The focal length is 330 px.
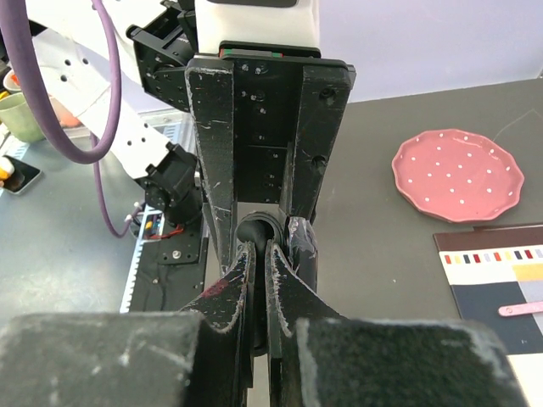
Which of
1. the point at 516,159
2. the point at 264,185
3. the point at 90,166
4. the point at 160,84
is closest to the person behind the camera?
the point at 264,185

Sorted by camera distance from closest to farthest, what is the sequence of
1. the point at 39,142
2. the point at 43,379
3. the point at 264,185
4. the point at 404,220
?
the point at 43,379, the point at 264,185, the point at 404,220, the point at 39,142

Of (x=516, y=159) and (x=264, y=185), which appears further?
(x=516, y=159)

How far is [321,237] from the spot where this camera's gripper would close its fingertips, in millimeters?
397

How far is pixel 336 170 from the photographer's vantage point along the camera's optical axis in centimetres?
61.1

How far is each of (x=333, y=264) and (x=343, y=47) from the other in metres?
0.44

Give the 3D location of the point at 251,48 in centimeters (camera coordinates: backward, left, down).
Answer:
(-15.7, 0.9, -7.5)

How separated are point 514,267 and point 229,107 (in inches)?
19.43

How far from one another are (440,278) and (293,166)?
40.1 centimetres

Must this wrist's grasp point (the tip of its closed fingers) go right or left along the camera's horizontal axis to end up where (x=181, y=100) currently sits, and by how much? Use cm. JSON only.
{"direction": "left", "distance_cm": 7.1}

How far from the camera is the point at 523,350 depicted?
403 millimetres

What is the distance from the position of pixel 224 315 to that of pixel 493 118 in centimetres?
73.0

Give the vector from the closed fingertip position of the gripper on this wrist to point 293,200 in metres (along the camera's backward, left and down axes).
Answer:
(-0.018, -0.015, -0.023)

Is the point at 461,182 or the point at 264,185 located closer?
the point at 264,185

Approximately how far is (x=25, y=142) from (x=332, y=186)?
29.47 inches

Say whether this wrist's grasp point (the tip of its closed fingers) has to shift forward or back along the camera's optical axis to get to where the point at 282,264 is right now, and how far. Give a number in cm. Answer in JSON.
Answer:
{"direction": "back", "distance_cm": 3.2}

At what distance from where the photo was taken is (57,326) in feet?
0.11

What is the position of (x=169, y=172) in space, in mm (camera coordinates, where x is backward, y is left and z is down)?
(-477, 147, -48)

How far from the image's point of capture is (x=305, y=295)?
0.292 feet

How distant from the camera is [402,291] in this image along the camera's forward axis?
0.47m

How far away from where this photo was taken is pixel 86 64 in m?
0.40

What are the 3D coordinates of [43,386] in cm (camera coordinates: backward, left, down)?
(-3.0, 2.1, 1.6)

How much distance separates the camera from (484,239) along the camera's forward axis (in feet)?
1.61

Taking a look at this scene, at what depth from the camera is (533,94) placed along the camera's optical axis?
0.65 meters

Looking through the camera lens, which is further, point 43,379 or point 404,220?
point 404,220

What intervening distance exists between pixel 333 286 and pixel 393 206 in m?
0.17

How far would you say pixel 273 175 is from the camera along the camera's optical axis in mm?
203
